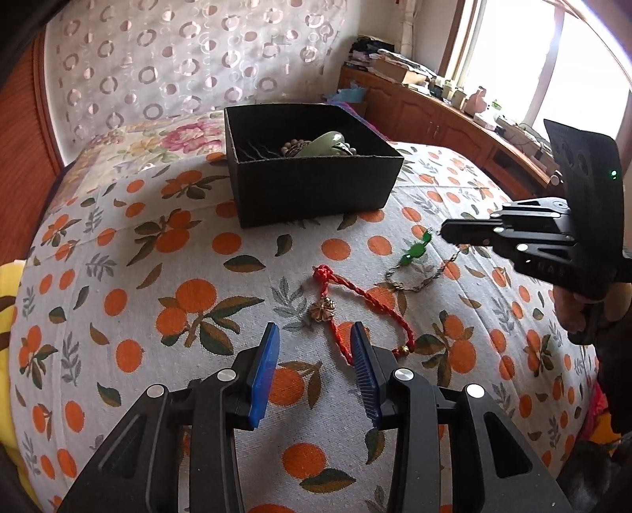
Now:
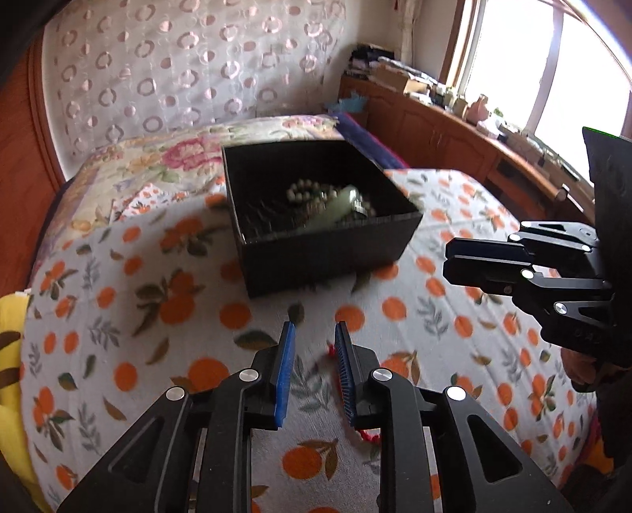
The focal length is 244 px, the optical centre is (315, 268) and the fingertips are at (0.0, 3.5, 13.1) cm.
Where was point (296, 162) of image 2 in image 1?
[290, 119]
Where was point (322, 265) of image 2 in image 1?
[311, 201]
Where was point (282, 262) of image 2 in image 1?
[272, 188]
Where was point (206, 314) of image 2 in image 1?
[199, 243]
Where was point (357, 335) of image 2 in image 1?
[343, 264]
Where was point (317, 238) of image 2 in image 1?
[306, 168]
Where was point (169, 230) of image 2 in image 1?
[171, 180]
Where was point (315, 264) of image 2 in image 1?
[303, 196]
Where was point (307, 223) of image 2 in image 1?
[298, 154]
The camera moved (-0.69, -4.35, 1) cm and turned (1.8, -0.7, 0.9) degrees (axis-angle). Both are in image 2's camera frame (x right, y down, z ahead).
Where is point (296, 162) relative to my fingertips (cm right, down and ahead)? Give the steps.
Match in image 1: (290, 119)
Lens distortion: too large to triangulate
Depth ~ 22.1 cm
Right of the camera ~ -1.9 cm
Down from the camera ~ -10.3 cm
From the fingertips = (right, down, depth) - fingertips = (-1.9, -10.3, 22.1) - (0.0, 3.5, 13.1) = (-1.9, -13.8, 9.0) cm
Would closing now pinch that exact spot? no
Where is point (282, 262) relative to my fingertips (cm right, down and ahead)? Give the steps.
Match in image 1: (272, 188)
Lens distortion: small
Corrected for the turn = (272, 188) rotated by (-1.8, 0.7, -0.9) degrees = (274, 197)
Shift in y = 197 - 262 = -65 px
Pixels from centre = 197 - 268 = -71 px
Depth = (focal length * move down - pixels from centre * move ahead) / shift = (244 * (-4.35) - (-71) * 1) / (-65) = (-1061.4 - (-71)) / (-65) = -990.4 / (-65) = 15.2 cm
Right of the camera = (x - centre x) * depth / focal length = (282 - 315) * 15.2 / 244 = -2.1 cm
Down from the camera = (y - centre y) * depth / focal length = (262 - 268) * 15.2 / 244 = -0.4 cm
From the fingertips = (right, down, depth) - fingertips = (-2.1, -0.4, 15.2) - (0.0, 3.5, 13.1) = (-2.1, -3.9, 2.1) cm
Would closing now pinch that exact spot? no
